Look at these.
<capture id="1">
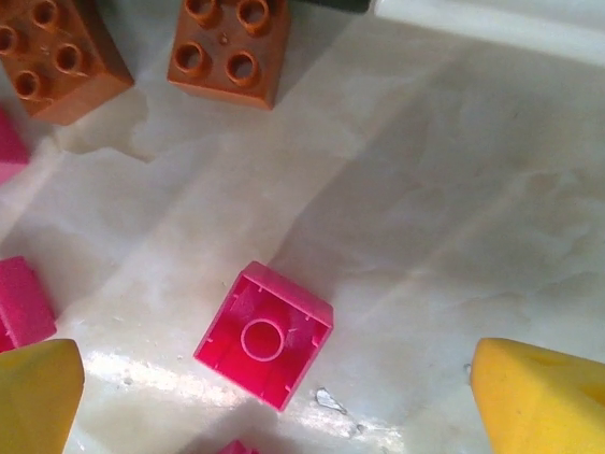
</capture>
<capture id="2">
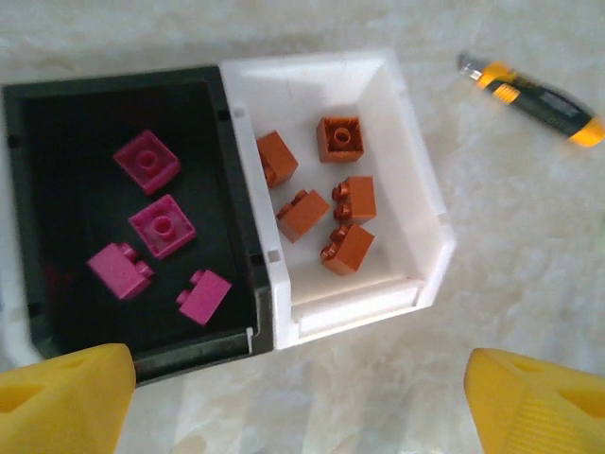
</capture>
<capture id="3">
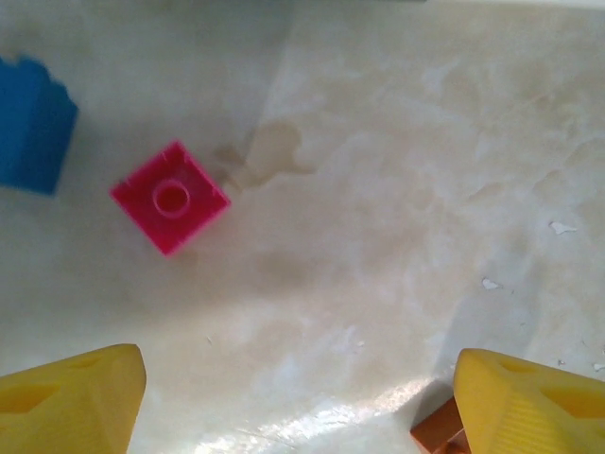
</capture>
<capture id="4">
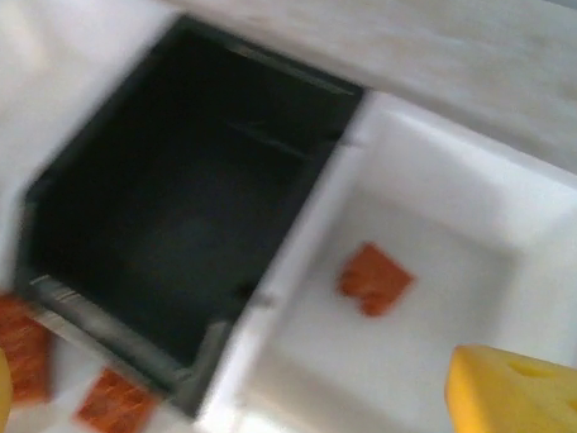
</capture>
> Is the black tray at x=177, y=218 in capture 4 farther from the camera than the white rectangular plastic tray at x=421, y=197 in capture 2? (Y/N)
Y
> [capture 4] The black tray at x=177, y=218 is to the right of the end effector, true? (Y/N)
N
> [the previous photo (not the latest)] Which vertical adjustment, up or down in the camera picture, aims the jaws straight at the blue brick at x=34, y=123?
up
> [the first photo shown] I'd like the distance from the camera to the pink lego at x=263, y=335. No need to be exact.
approximately 5 in
